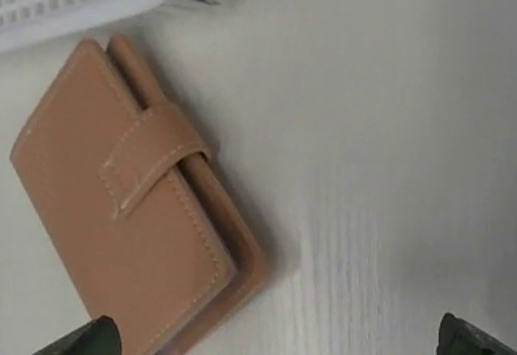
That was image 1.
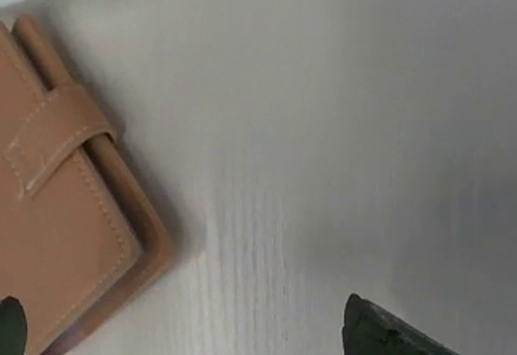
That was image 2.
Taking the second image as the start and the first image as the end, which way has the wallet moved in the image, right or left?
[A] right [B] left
A
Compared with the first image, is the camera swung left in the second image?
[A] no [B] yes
A
